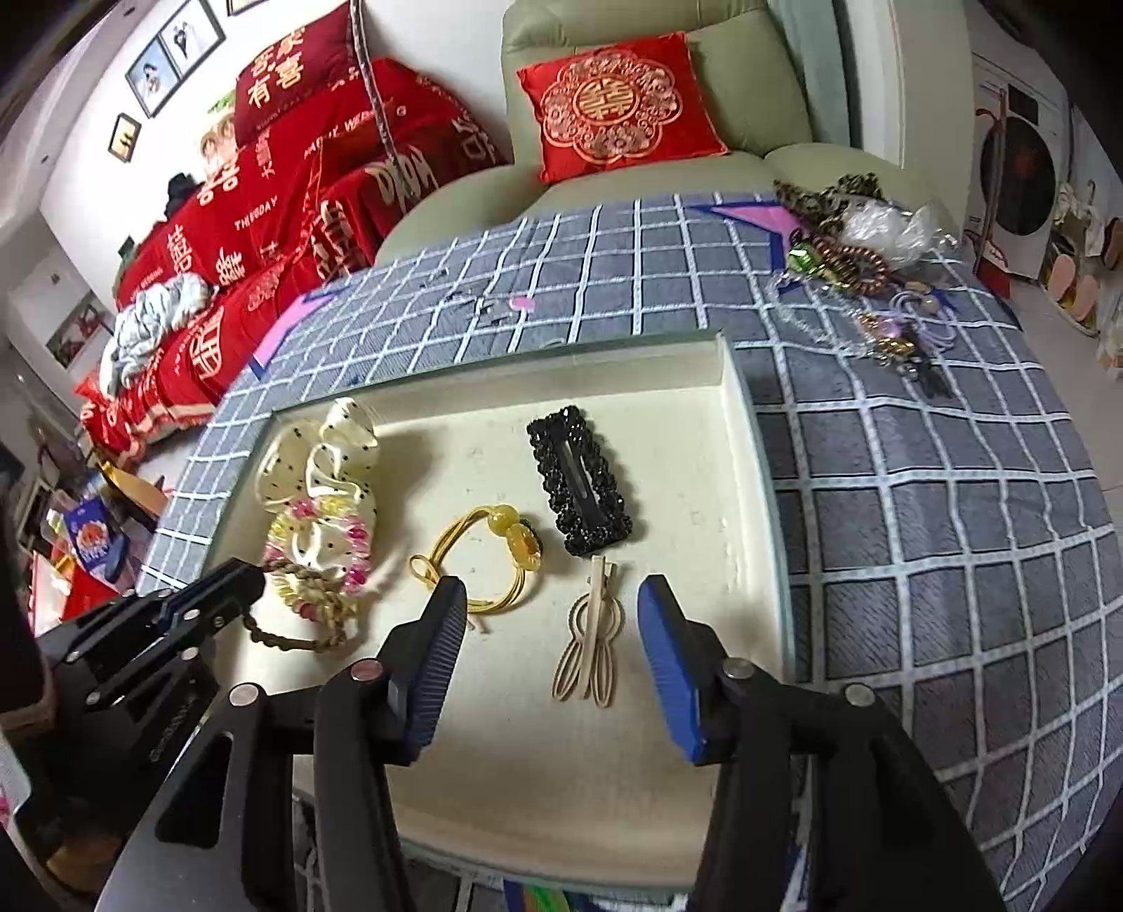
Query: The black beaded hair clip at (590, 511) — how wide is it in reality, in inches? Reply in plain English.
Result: The breadth of the black beaded hair clip at (590, 511) is about 1 in.
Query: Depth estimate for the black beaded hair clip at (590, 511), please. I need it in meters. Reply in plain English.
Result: In camera coordinates, the black beaded hair clip at (590, 511) has a depth of 0.18 m.
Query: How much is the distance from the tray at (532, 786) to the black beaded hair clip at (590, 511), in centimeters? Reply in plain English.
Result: Between the tray at (532, 786) and the black beaded hair clip at (590, 511), the distance is 11 cm.
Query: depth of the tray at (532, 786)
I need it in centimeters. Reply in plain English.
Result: The camera sees the tray at (532, 786) at a depth of 13 cm.
